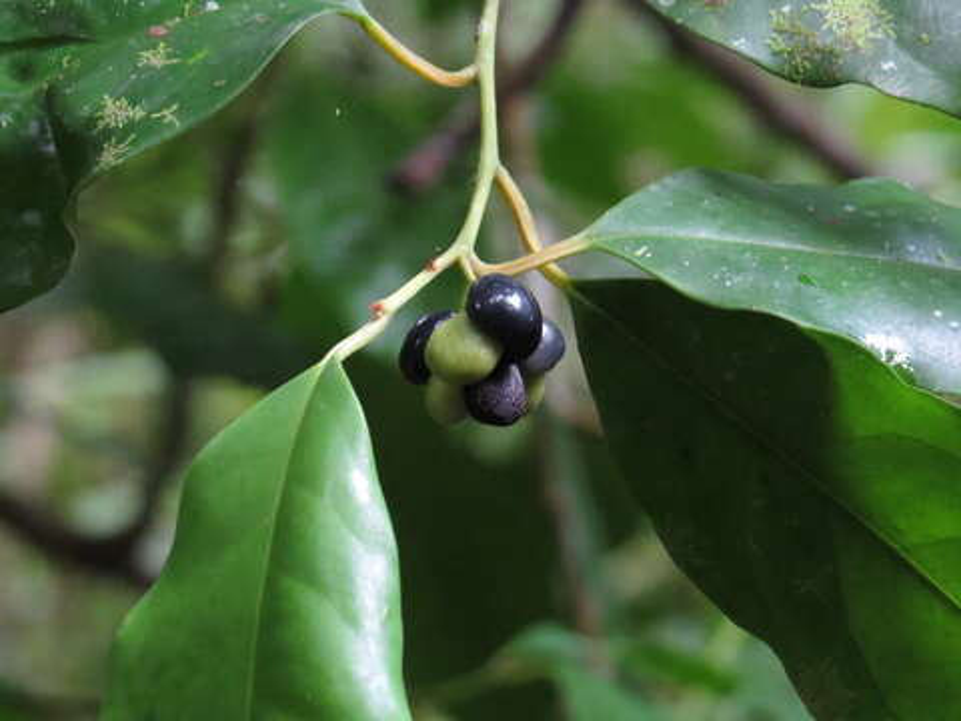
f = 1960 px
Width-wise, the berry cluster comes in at 16 millimetres.
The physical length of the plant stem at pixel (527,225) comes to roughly 15 millimetres.
